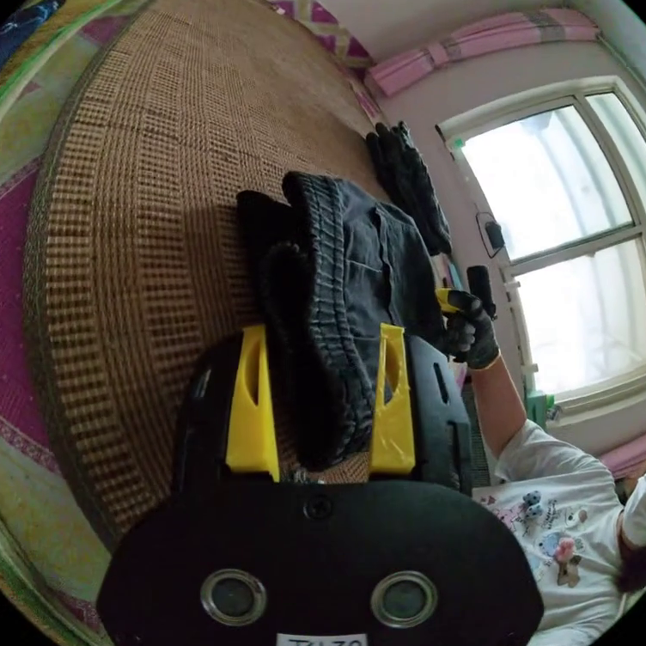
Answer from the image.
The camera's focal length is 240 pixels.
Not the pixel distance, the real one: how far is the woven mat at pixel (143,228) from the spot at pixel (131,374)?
About 0.095 metres
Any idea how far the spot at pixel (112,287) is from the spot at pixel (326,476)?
About 0.231 metres
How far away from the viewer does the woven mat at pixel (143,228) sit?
About 0.131 metres
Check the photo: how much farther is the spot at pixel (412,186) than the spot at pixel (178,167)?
About 0.392 metres
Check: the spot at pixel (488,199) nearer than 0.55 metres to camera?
No
